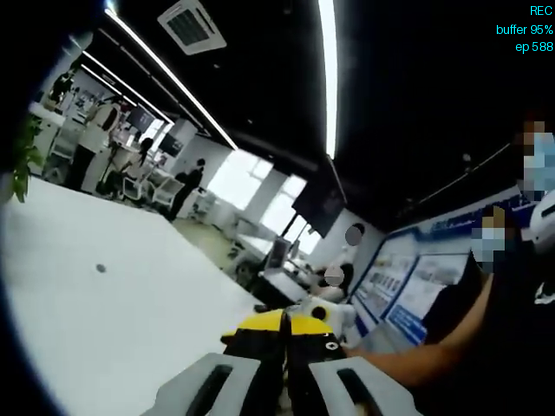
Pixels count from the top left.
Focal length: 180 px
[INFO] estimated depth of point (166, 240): 2.8 ft.
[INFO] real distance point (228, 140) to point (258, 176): 4.8 ft.
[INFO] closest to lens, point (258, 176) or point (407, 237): Point (407, 237).
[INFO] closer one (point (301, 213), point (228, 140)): Point (301, 213).
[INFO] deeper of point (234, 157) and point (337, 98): Point (234, 157).
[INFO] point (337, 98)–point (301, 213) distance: 4.5 ft.
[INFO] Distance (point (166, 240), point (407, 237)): 12.0 ft.
